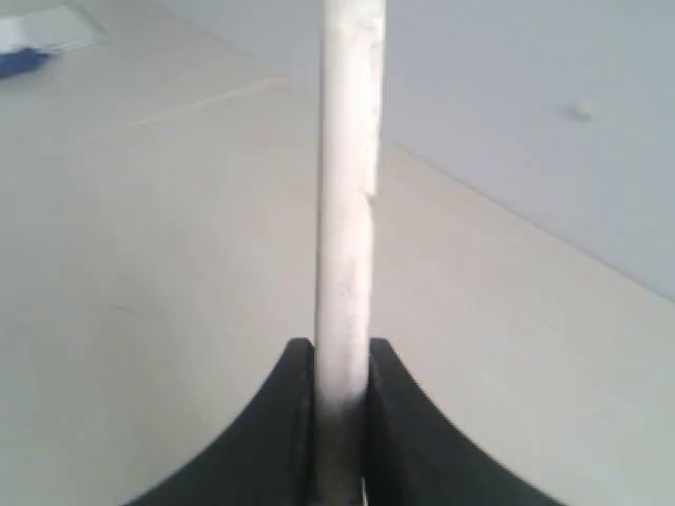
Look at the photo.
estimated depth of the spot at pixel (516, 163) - 50.2 cm
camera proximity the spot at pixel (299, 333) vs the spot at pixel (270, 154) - The spot at pixel (299, 333)
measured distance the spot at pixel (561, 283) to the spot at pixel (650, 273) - 6.6 cm
